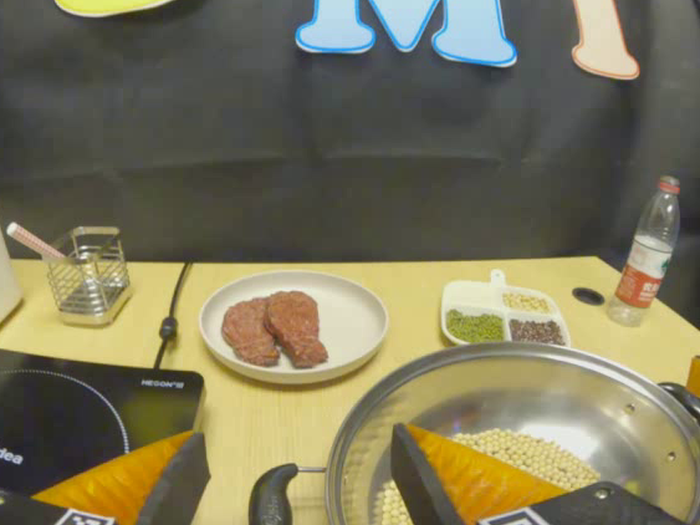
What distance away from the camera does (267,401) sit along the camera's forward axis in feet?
1.160

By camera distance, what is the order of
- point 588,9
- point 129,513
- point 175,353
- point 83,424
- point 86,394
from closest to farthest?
point 129,513 → point 83,424 → point 86,394 → point 175,353 → point 588,9

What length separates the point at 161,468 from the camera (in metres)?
0.113

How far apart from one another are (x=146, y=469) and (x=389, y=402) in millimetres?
198

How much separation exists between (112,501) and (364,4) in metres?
0.683

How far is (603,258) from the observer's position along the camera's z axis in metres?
0.759

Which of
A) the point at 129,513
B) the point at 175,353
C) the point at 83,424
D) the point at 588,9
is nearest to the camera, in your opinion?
the point at 129,513

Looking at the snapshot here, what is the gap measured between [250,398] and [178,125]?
463 millimetres

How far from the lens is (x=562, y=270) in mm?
661

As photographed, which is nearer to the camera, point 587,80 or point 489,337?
point 489,337

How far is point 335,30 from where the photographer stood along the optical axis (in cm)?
50.9

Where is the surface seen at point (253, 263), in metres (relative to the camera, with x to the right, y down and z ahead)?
(-0.167, 0.002, 0.670)

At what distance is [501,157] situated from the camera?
631 mm

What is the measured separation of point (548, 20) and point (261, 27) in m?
0.511

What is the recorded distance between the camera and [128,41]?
17.74 inches

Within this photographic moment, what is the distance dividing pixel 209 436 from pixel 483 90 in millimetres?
662

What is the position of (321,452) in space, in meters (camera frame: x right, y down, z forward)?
(-0.020, 0.182, 0.300)

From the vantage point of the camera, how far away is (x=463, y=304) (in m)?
0.515

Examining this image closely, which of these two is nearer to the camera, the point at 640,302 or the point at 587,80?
the point at 640,302

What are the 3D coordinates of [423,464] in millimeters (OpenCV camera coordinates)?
(28, 81, 123)

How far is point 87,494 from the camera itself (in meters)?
0.083

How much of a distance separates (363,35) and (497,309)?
1.621ft

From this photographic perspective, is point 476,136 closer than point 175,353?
No
